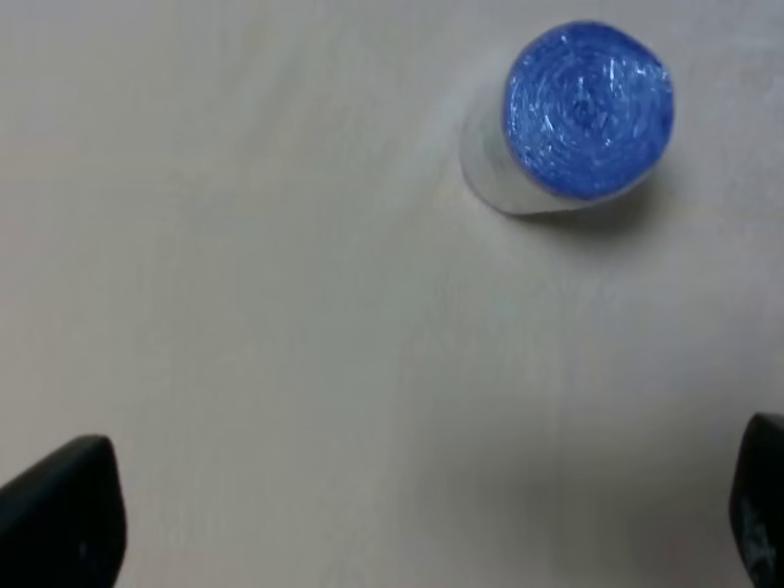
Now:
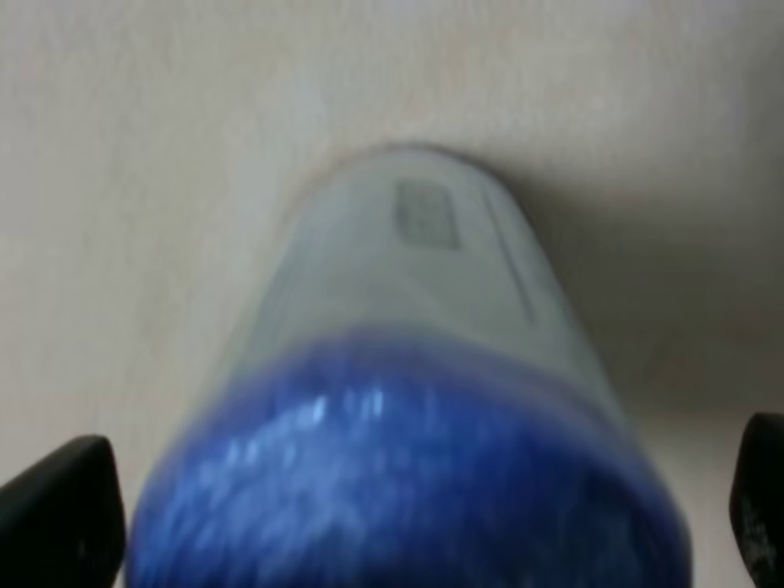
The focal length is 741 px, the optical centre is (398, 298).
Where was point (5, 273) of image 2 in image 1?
[347, 127]
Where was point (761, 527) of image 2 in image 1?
on the gripper
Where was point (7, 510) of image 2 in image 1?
on the gripper
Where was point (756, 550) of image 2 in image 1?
on the gripper
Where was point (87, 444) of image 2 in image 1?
on the gripper
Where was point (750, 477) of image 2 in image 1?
on the gripper
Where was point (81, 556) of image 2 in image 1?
on the gripper
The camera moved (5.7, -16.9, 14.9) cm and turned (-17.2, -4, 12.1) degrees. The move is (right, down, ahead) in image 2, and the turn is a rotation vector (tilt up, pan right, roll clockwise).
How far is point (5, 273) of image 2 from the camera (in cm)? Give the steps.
Match in image 1: (347, 127)
Lens distortion: small
Corrected for the turn = (347, 127) rotated by (17.2, 4, -12.1) degrees = (331, -119)
Disparity in y = -119 - 273 = -392 px
Pixels from centre = -119 - 298 = -417 px
Depth = (focal length · move down - pixels from centre · move ahead) / disparity = (741 · (-16.9) - (-417) · 14.9) / (-392) = (-12522.9 - (-6213.3)) / (-392) = -6309.6 / (-392) = 16.1 cm
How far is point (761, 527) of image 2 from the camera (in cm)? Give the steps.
Match in image 1: it moves with the camera, so can't triangulate
Depth by eye ≈ 11.1 cm
